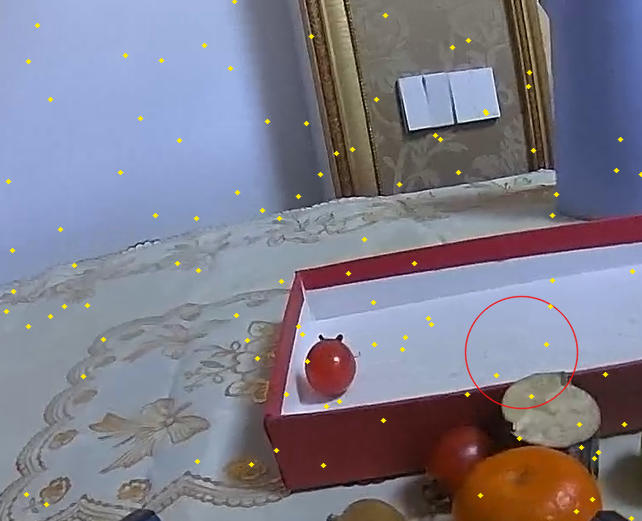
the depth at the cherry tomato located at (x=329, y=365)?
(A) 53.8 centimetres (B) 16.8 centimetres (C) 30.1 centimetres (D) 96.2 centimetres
C
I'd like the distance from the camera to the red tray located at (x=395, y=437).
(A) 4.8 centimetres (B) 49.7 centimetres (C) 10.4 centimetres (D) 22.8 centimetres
D
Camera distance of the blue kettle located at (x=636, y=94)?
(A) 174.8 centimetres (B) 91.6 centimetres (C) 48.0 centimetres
C
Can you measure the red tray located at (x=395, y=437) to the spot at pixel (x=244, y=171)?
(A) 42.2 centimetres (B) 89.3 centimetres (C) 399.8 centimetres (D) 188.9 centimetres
B
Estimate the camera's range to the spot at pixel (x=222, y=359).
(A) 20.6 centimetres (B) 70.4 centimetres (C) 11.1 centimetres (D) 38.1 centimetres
D
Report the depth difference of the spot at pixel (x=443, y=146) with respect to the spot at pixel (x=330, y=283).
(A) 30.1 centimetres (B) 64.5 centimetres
B
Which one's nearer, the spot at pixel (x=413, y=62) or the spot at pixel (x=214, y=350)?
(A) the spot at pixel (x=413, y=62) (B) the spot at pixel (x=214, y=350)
B
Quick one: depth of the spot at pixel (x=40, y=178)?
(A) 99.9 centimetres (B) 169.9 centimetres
A
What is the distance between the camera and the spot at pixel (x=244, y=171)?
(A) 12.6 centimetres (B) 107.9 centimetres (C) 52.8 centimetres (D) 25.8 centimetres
B
